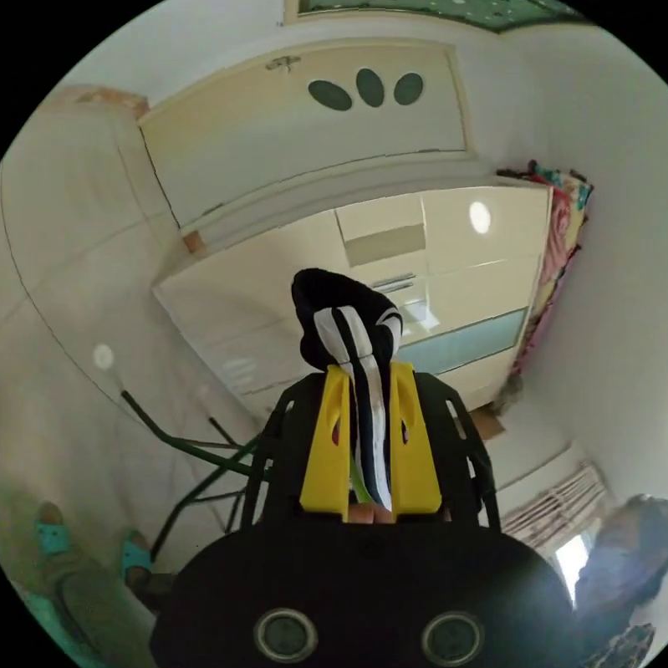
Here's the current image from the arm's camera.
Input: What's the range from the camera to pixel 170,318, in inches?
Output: roughly 56.2 in
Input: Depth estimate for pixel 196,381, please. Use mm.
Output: roughly 1498 mm
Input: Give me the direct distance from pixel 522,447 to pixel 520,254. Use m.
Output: roughly 2.857 m
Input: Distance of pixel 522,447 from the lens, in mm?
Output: roughly 2448 mm
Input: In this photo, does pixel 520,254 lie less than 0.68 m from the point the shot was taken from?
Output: no
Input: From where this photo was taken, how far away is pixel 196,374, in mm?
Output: roughly 1531 mm
